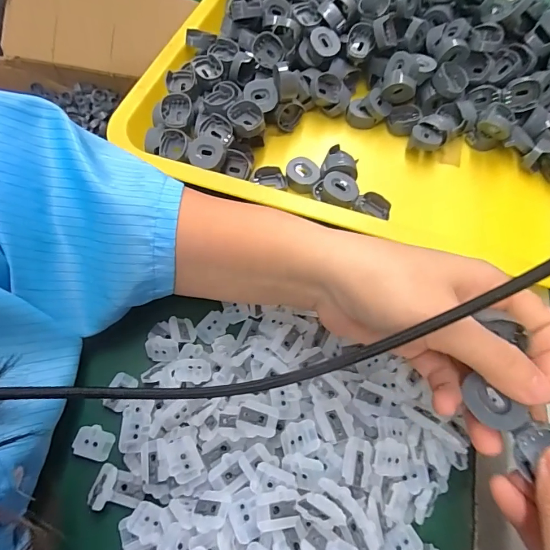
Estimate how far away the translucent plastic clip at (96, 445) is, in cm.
23.0
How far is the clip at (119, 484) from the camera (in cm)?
21.8
